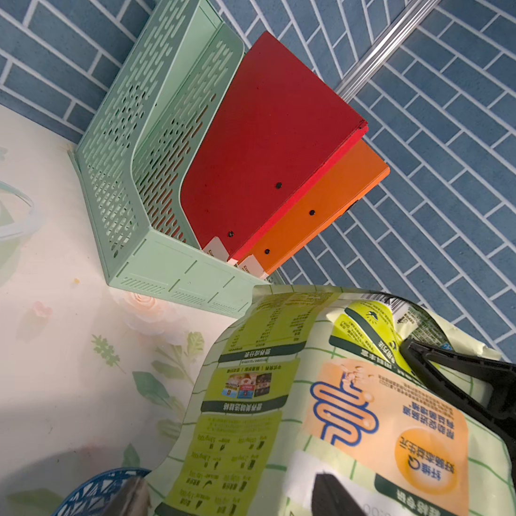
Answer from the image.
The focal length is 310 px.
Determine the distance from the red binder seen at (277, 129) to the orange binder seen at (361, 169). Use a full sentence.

Between the red binder seen at (277, 129) and the orange binder seen at (361, 169), the distance is 0.146m.

